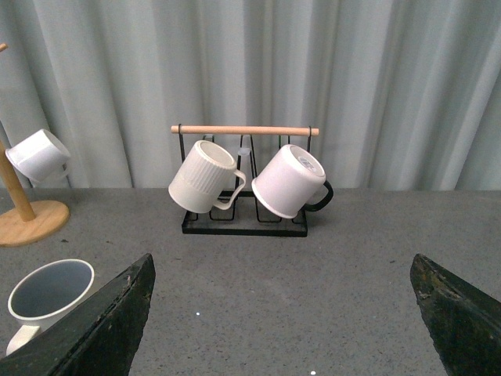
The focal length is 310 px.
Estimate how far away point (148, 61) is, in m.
0.562
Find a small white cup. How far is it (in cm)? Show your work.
Location: (293, 175)
Edges: (270, 210), (318, 162)
Span in the image = sqrt((318 - 270)^2 + (210 - 162)^2) = 68 px
True span ≈ 11.1 cm
Depth = focal length * true span / span in the image = 310 * 11.1 / 68 = 50.6 cm
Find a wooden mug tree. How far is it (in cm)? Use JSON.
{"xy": [30, 222], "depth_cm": 57.4}
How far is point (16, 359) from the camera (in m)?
0.059
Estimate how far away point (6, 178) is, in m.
0.534
